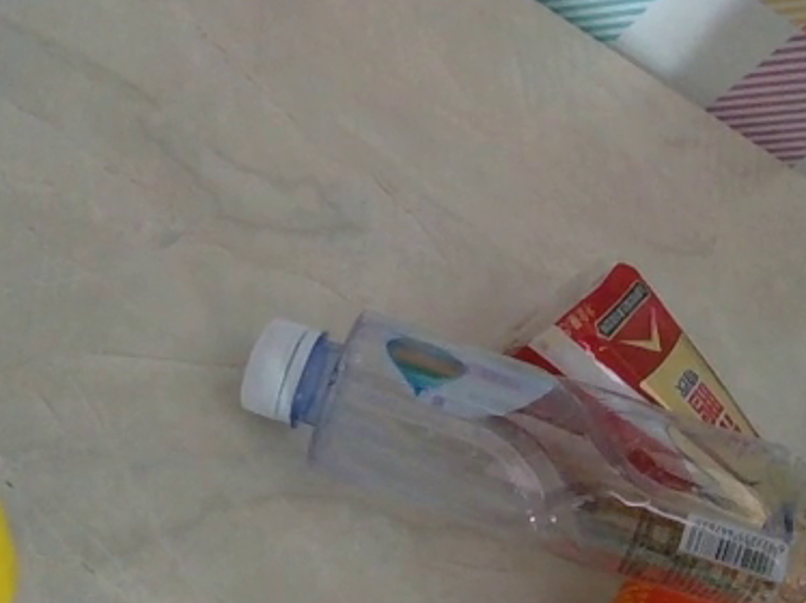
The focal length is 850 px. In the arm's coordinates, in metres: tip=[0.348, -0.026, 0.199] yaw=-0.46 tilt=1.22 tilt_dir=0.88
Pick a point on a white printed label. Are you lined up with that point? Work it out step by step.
White printed label: at (738, 548)
Where the gripper would land, going straight down: below the picture
Error right in the picture ≈ 0.156 m
Error up in the picture ≈ 0.050 m
Picture right, in the arm's axes = (cos(yaw), sin(yaw)) = (cos(-0.46), sin(-0.46)) = (0.896, -0.444)
Picture up, in the arm's axes = (-sin(yaw), cos(yaw)) = (0.444, 0.896)
Move = error right × picture right + error up × picture up = 0.156 × (0.896, -0.444) + 0.050 × (0.444, 0.896) = (0.162, -0.024) m
New position = tip + move = (0.348, -0.026) + (0.162, -0.024) = (0.510, -0.050) m
Length of the move = √(0.162² + (-0.024)²) = 0.164 m
Lined up (within 0.02 m)? 0.164 ≥ 0.02, so no
